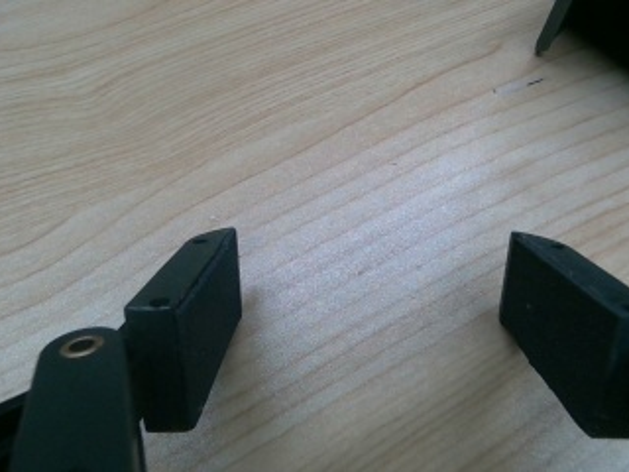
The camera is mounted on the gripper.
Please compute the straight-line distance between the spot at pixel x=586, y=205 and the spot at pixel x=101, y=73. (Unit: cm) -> 16.5 cm
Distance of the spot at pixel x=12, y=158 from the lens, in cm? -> 13.5 cm
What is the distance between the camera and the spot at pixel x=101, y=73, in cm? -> 15.3 cm
